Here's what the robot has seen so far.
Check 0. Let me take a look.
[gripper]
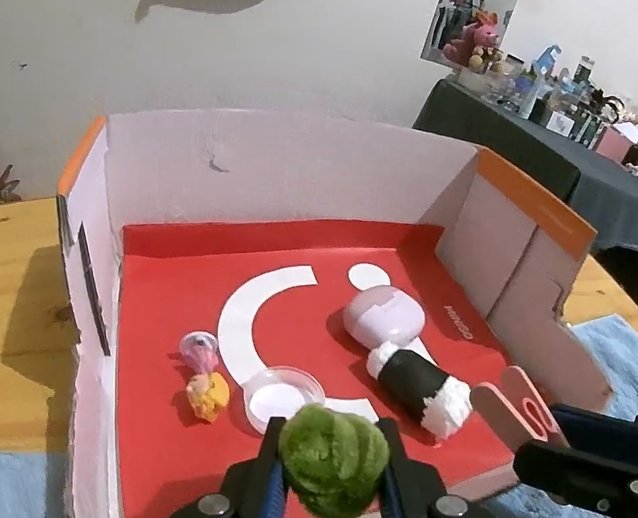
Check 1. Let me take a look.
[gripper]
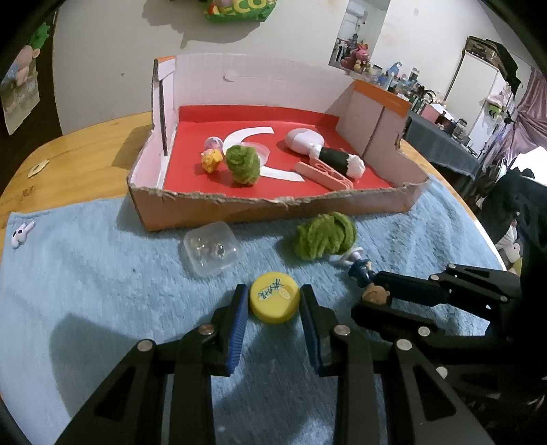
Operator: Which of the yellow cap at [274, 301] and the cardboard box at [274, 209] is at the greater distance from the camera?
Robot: The cardboard box
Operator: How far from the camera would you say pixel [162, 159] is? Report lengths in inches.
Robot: 7.2 inches
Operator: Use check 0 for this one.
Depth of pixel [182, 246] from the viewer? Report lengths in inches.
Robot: 10.9 inches
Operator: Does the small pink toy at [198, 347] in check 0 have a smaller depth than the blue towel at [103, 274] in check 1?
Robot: No
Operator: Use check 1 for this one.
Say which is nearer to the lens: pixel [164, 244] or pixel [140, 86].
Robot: Pixel [164, 244]
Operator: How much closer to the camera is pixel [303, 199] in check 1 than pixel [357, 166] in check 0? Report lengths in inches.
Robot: 6.5 inches
